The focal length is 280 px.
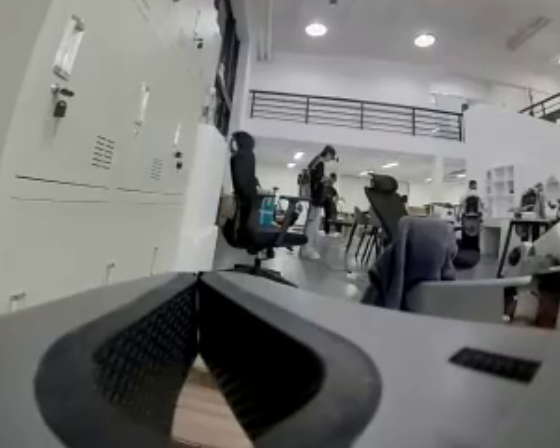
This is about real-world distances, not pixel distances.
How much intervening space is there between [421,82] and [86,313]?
25.758ft

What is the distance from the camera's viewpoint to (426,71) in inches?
243.66

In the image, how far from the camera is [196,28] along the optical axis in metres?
0.85

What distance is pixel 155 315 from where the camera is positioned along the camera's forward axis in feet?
0.28

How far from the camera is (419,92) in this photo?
6.29 metres

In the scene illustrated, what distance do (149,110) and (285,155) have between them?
5814 mm

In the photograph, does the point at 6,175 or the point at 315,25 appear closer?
the point at 6,175

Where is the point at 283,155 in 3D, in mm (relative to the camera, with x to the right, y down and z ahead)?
(118, -1517, 6307)

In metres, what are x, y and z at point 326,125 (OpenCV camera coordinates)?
(1.109, -2.131, 6.170)

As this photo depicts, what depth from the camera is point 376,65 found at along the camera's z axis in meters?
6.13

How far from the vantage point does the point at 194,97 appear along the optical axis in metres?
1.01

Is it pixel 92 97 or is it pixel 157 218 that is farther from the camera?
pixel 157 218

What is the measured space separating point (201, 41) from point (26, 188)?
932mm

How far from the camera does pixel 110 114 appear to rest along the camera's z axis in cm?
46.4

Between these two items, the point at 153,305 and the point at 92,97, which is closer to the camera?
the point at 153,305

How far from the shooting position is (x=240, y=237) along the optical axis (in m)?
2.10

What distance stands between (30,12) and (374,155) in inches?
268.74

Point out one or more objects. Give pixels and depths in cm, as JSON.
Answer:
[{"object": "lockers", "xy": [103, 136], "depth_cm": 45.8}]
